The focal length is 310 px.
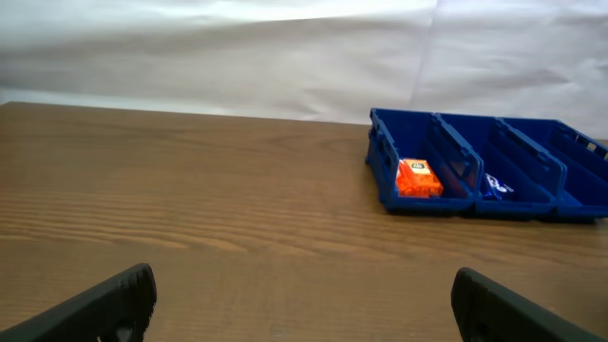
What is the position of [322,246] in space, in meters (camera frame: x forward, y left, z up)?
(0.328, -0.027, -0.079)

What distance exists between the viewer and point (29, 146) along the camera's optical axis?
1.494 ft

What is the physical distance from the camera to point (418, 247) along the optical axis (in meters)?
0.336

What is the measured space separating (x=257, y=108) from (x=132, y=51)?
23.7cm

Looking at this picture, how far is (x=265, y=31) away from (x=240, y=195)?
0.287m

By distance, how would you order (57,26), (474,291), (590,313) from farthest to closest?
(57,26)
(590,313)
(474,291)

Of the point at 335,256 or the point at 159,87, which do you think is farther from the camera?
the point at 159,87

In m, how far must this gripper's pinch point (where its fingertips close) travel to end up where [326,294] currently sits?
0.199

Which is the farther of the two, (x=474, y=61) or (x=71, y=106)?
(x=71, y=106)

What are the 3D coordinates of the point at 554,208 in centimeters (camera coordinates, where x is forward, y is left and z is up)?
(36.5, -30.8, -4.4)

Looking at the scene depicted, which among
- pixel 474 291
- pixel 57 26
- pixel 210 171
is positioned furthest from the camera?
pixel 57 26

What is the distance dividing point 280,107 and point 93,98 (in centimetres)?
35.7

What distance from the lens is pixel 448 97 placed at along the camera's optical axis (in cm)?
56.2

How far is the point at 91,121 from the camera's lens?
540 mm

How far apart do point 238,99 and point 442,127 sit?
350mm

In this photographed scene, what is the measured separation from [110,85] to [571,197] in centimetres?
76.5

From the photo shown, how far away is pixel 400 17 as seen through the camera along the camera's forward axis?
19.37 inches

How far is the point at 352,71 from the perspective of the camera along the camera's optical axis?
1.773ft

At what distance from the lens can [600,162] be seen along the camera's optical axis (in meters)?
0.389

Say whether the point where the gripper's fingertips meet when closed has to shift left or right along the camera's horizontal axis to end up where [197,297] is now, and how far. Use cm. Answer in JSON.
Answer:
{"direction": "left", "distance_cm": 8.7}

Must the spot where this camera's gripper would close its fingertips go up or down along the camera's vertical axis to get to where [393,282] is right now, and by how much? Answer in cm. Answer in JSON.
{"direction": "down", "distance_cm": 7.0}

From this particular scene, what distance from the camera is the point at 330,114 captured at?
58.4 centimetres

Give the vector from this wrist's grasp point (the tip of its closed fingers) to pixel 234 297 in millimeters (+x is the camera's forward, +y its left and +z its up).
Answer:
(172, 55, -75)

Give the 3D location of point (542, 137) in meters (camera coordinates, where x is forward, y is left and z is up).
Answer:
(0.465, -0.374, 0.053)

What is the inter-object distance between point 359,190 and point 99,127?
44.5 cm

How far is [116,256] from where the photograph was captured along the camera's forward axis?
298 mm

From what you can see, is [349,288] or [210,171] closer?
[349,288]
